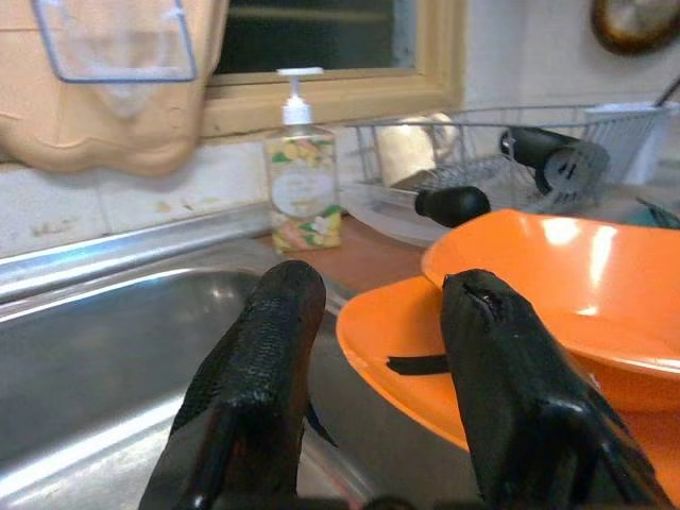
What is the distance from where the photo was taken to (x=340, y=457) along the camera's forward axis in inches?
14.31

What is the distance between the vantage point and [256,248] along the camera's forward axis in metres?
0.471

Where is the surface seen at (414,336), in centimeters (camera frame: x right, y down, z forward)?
(4.5, 5.1, 26.8)

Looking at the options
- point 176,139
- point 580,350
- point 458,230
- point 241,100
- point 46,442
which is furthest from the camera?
point 241,100

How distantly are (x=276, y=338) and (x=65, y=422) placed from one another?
426 mm

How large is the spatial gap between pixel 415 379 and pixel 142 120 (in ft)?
1.276

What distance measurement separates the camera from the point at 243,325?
2.91 inches

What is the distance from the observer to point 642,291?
274 millimetres

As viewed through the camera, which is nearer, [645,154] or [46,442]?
[46,442]

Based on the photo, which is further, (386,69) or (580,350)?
(386,69)

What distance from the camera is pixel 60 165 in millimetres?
416

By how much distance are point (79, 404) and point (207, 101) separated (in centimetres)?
35.4

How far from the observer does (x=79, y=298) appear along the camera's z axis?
383 mm

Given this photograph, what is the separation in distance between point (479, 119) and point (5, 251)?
2.356 ft

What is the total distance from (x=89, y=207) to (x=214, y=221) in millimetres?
131

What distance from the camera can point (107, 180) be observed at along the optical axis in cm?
45.7

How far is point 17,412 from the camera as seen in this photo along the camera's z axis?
0.367m

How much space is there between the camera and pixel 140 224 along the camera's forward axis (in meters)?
0.489

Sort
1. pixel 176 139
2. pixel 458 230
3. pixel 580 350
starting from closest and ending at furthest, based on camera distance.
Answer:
1. pixel 580 350
2. pixel 458 230
3. pixel 176 139

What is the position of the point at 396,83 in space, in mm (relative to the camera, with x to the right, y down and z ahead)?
(88, -281, 702)

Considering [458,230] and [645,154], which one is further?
[645,154]

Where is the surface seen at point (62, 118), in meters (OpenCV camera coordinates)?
(-0.268, -0.130, 0.407)

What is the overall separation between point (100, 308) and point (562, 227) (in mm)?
396
